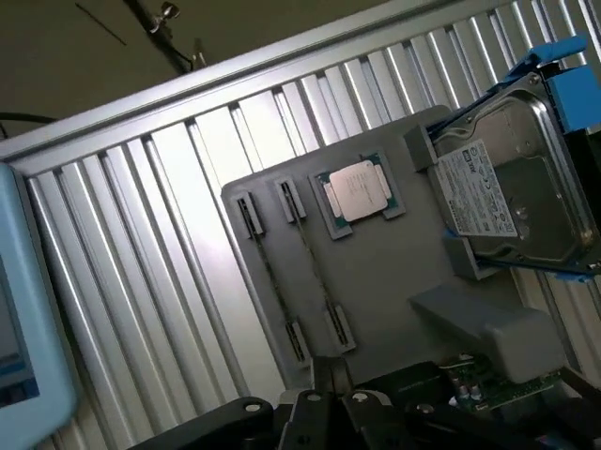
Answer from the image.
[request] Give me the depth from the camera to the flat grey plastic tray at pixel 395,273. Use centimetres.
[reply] 31.0 centimetres
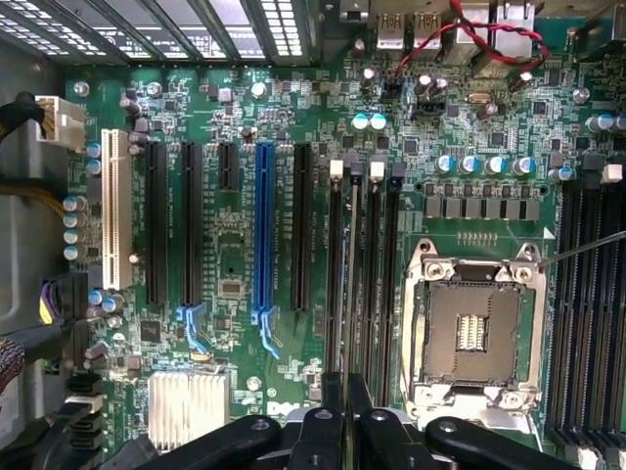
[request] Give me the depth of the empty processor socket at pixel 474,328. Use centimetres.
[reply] 21.4 centimetres
